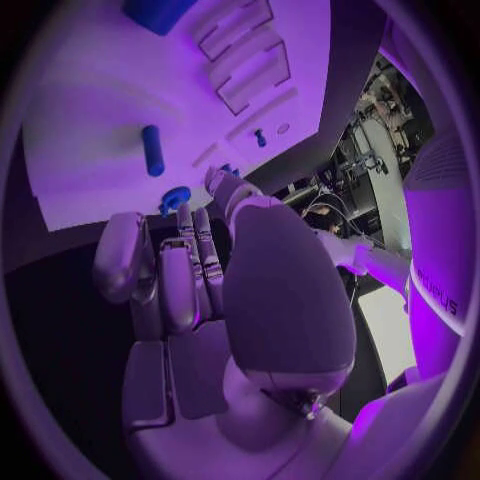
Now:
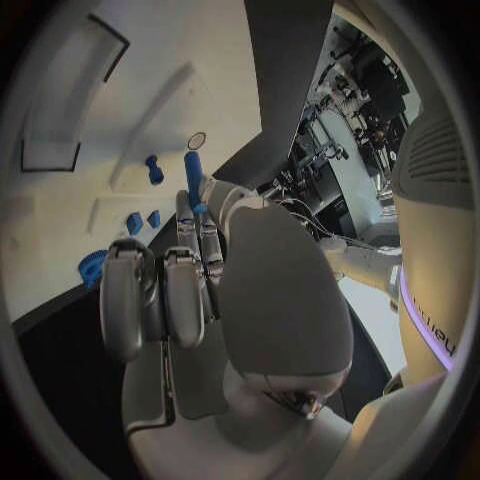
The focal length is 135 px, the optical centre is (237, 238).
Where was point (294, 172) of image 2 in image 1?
[334, 172]
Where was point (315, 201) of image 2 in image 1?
[350, 207]
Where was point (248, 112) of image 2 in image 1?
[313, 117]
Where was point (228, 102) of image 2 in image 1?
[305, 110]
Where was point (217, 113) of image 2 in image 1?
[297, 115]
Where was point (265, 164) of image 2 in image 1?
[312, 159]
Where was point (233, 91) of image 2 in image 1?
[309, 104]
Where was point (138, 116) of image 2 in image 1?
[265, 103]
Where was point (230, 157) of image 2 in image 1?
[293, 145]
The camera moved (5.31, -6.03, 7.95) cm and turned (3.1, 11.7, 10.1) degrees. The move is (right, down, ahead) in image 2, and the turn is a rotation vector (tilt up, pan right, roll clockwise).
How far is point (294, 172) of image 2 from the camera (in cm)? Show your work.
Match in image 1: (334, 172)
Lens distortion: too large to triangulate
Depth by eye ≈ 53.1 cm
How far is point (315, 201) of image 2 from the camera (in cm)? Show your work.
Match in image 1: (350, 207)
Lens distortion: too large to triangulate
Depth by eye ≈ 124.0 cm
